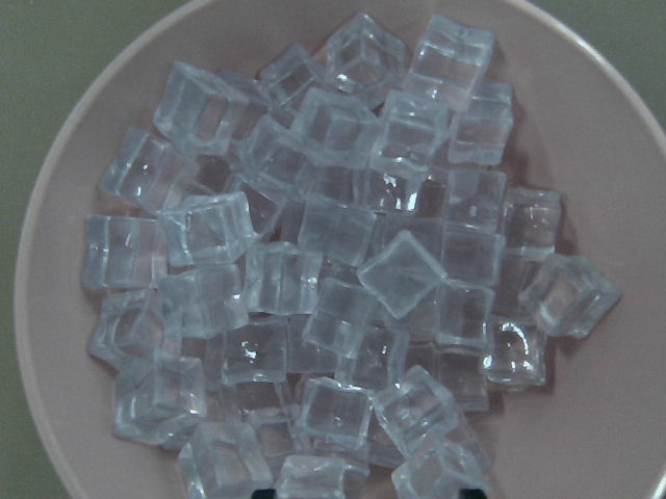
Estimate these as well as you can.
**Question:** point 177,342 further than 9 cm from cam
**Answer:** yes

**Question:** Please determine how far apart point 177,342 and point 645,208 are.
**Answer:** 15.9 cm

**Question:** What's the range from the camera to point 647,471?
**Answer:** 14.8 cm

